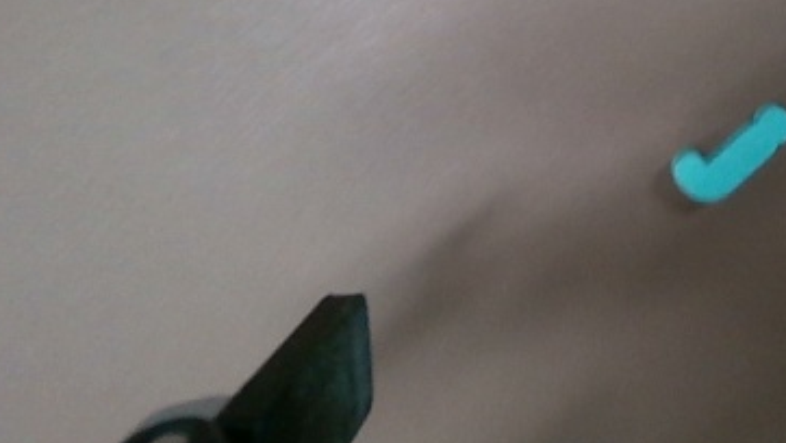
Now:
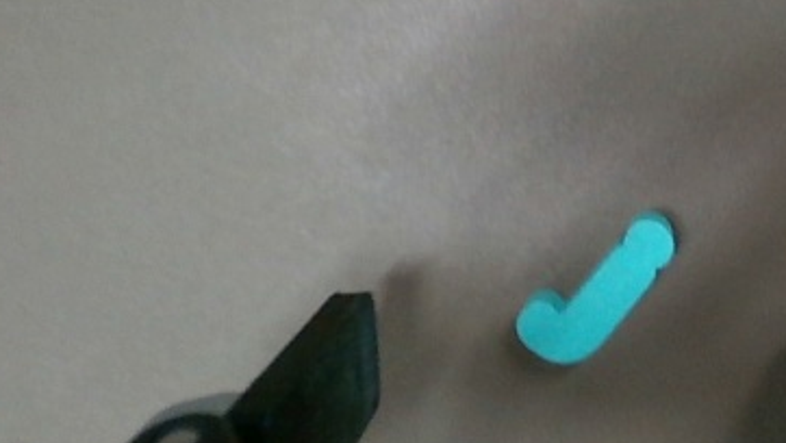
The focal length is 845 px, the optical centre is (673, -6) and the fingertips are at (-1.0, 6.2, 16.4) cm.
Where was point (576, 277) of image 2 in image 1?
[715, 143]
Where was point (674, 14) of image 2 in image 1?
out of view
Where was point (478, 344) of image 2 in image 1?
[631, 184]
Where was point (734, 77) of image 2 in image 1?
out of view
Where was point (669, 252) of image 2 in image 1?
out of view
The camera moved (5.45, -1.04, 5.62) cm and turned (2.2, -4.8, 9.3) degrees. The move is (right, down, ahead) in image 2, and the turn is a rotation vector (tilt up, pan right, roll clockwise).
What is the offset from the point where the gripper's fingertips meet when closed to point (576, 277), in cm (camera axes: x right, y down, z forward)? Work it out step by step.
Same point in image 1: (715, 143)
Lens distortion: small
With the camera's turn undone = (715, 143) rotated by (-2.2, 4.8, -9.3) degrees = (813, 163)
Disparity in x = 813 - 576 = 237 px
Pixels from centre = 813 - 673 = 140 px
Depth = (focal length * move right - pixels from centre * move ahead) / disparity = (845 * 5.45 - 140 * 5.62) / 237 = (4605.25 - 786.8) / 237 = 3818.45 / 237 = 16.1 cm
Right of the camera = (x - centre x) * depth / focal length = (576 - 673) * 16.1 / 845 = -1.8 cm
Down from the camera = (y - centre y) * depth / focal length = (277 - (-6)) * 16.1 / 845 = 5.4 cm
From the fingertips = (right, down, depth) - fingertips = (-1.8, 5.4, 16.1) - (-1.0, 6.2, 16.4) = (-0.8, -0.8, -0.3) cm
Is that point where the fingertips would close? yes
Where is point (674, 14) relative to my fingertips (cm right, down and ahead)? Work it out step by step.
Same point in image 1: out of view, so can't triangulate
Depth by eye ~ 16.7 cm
Right of the camera = (x - centre x) * depth / focal length = (674 - 673) * 16.7 / 845 = 0.0 cm
Down from the camera = (y - centre y) * depth / focal length = (14 - (-6)) * 16.7 / 845 = 0.4 cm
From the fingertips = (right, down, depth) - fingertips = (0.0, 0.4, 16.7) - (-1.0, 6.2, 16.4) = (1.0, -5.8, 0.3) cm
Is that point where the fingertips would close? no
